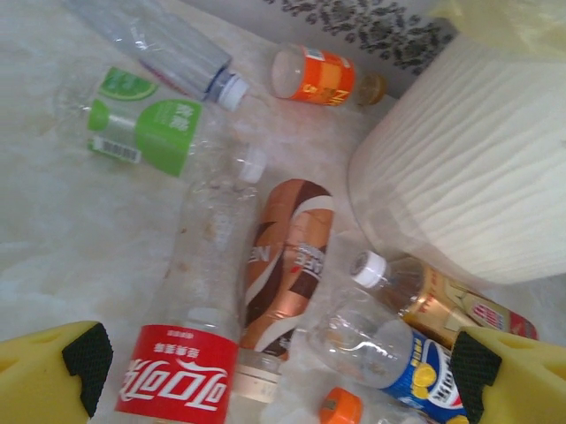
To bring the green-label bottle seen at (146,124) to the blue-label bottle seen at (402,353), is the motion to the right or to the left in the image? Answer: right
In the photo, does the red-label bottle seen at (177,380) lie right or left of the brown bottle seen at (287,265)? Answer: left
in this photo, which way does the gold-label bottle seen at (442,305) have to slide to end up at the green-label bottle seen at (146,124): right or left? Answer: left
Which way along the image's horizontal axis does the green-label bottle seen at (146,124) need to go to meet the orange bottle seen at (314,75)? Reply with left or right. Answer: right
